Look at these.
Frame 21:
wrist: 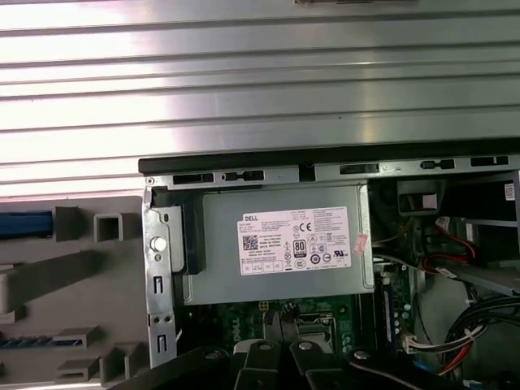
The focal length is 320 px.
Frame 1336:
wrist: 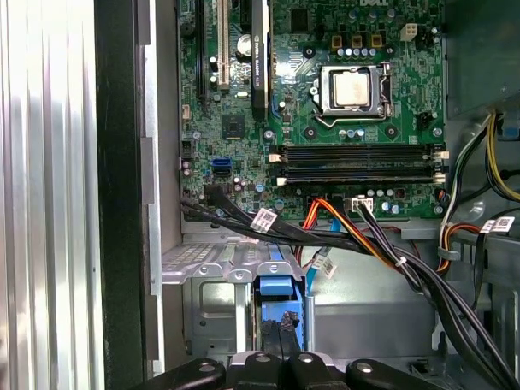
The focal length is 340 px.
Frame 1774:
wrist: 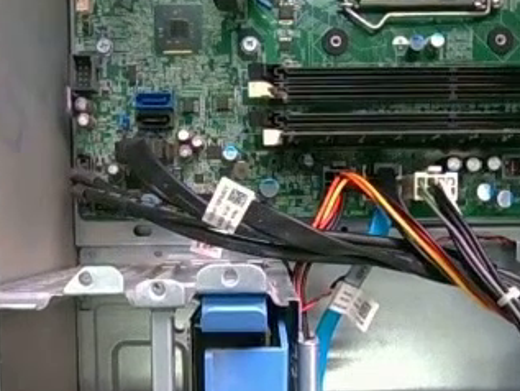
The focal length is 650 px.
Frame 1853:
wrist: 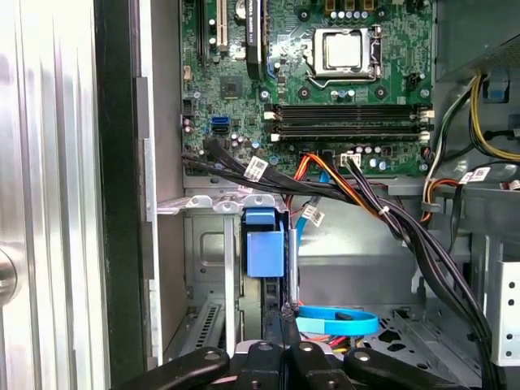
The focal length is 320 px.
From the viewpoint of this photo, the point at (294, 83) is 12.4 in away.
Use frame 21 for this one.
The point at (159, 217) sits 8.2 in from the camera.
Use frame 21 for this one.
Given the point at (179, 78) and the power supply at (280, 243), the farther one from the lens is the point at (179, 78).
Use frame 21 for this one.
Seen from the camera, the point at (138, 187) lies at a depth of 14.9 in.
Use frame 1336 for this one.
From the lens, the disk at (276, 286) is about 6.6 in away.
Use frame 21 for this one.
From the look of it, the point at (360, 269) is 8.8 in from the camera.
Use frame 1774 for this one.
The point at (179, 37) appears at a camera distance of 11.9 in.
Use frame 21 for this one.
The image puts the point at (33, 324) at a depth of 14.2 in.
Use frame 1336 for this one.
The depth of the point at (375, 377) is 4.1 in.
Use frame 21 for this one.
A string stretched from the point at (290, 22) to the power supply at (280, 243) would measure 11.7 in.
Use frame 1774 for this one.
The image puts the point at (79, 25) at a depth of 12.0 in.
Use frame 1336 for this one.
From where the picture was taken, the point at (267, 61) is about 9.8 in away.
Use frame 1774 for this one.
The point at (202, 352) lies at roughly 6.4 in from the camera.
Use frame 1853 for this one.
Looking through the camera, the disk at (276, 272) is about 7.3 in away.
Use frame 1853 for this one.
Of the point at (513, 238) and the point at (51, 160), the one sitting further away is the point at (51, 160).
